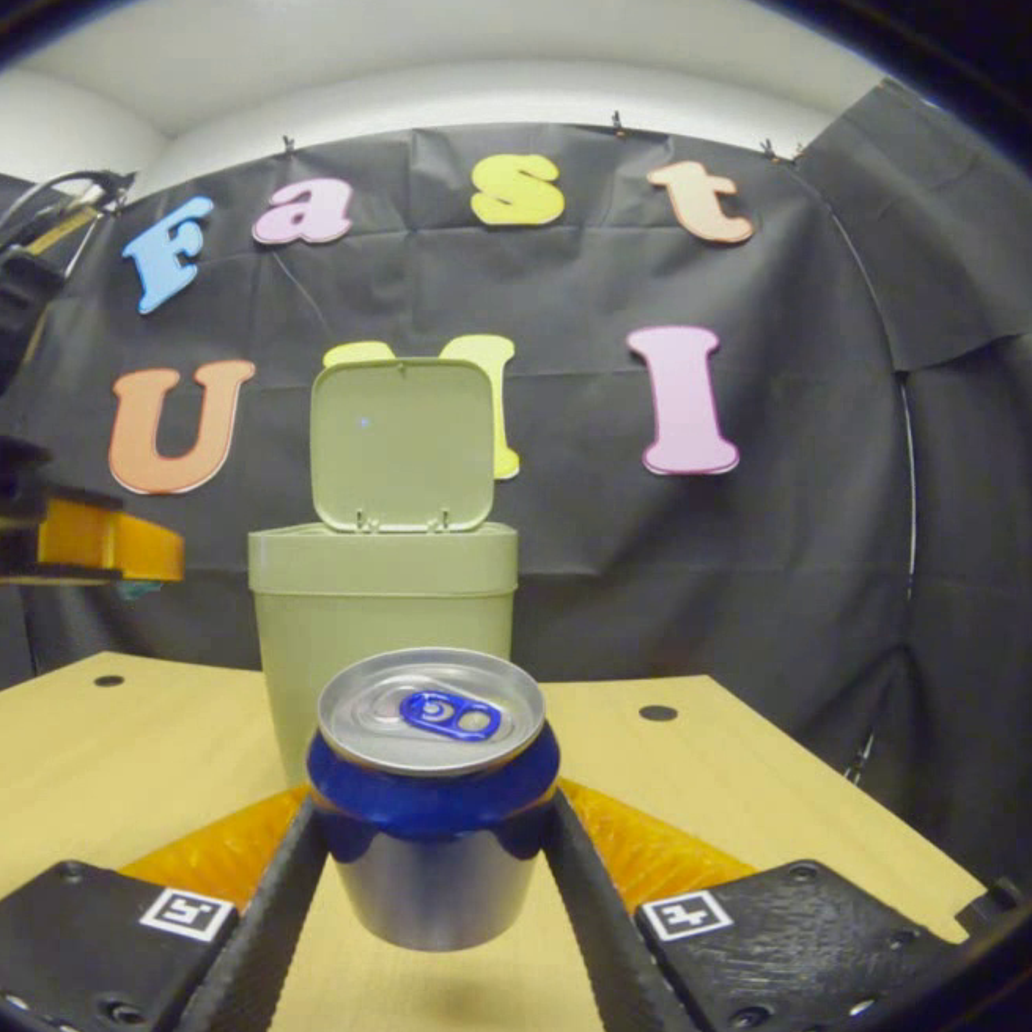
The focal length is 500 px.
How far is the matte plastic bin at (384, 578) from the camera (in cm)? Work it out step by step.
True size ≈ 19.7 cm
Edges: (250, 584), (516, 542)
Size in the image = √((516 - 250)² + (584 - 542)²) = 269 px
Depth = focal length × true size / size in the image = 500 × 19.7 / 269 = 36.6 cm
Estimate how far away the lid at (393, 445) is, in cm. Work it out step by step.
True size ≈ 19.2 cm
Edges: (310, 445), (491, 445)
Size in the image = 491 - 310 = 181 px
Depth = focal length × true size / size in the image = 500 × 19.2 / 181 = 53.0 cm
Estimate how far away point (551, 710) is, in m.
0.68
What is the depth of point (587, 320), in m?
0.78
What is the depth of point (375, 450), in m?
0.51
